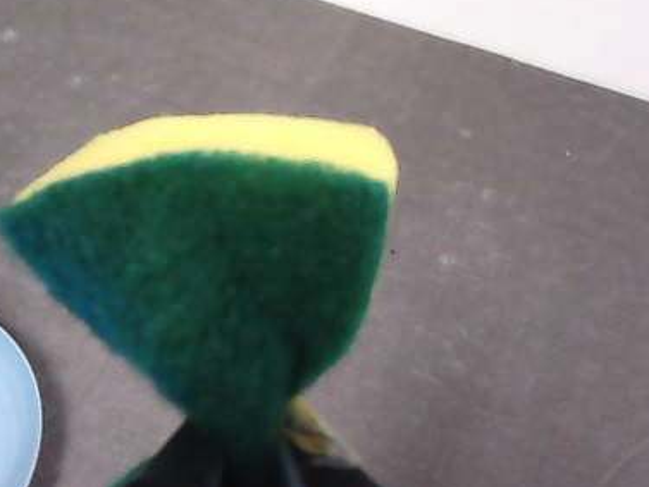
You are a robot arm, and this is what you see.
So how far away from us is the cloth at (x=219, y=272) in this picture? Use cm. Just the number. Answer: 10.2
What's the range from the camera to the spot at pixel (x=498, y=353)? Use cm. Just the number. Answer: 53.5
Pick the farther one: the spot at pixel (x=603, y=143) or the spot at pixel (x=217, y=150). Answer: spot at pixel (x=603, y=143)
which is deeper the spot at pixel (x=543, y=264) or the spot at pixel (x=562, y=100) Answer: spot at pixel (x=562, y=100)
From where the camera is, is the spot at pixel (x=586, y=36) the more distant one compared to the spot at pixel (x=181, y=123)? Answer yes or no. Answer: Yes.
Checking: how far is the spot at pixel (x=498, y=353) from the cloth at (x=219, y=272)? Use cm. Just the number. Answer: 45.8
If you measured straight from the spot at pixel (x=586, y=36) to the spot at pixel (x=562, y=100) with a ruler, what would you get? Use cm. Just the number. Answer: 6.0
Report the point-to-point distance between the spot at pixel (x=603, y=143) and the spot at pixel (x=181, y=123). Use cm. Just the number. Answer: 65.8
